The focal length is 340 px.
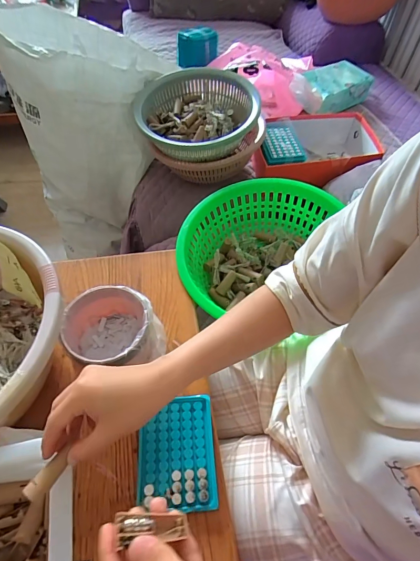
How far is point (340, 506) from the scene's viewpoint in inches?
15.89

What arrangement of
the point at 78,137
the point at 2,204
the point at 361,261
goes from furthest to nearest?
the point at 2,204 → the point at 78,137 → the point at 361,261

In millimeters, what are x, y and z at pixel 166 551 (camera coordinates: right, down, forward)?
(-28, 174, 219)

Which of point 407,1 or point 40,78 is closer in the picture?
point 40,78

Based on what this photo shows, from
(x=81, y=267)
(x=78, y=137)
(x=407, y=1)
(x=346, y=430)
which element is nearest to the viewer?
(x=346, y=430)

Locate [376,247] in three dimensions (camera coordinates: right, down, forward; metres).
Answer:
(0.141, -0.028, 0.288)

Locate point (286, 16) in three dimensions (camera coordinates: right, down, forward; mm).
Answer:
(318, -1095, 1389)

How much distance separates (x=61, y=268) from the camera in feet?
1.947

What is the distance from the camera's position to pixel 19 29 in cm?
74.7

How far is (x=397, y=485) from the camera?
0.985 feet

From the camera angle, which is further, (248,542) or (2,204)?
(2,204)

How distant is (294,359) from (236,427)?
13.6 centimetres

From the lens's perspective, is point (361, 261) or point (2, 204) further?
point (2, 204)

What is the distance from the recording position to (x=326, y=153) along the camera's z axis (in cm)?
92.0

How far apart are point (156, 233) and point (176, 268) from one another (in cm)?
28.0

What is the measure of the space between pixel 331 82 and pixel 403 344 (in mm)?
974

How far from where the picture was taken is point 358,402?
0.413 m

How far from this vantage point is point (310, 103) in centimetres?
101.3

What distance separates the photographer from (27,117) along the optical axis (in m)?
0.803

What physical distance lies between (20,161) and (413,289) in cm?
170.1

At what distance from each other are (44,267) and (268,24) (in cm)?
151.2

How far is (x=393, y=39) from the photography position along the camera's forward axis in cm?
124.6

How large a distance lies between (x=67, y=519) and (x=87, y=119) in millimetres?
765
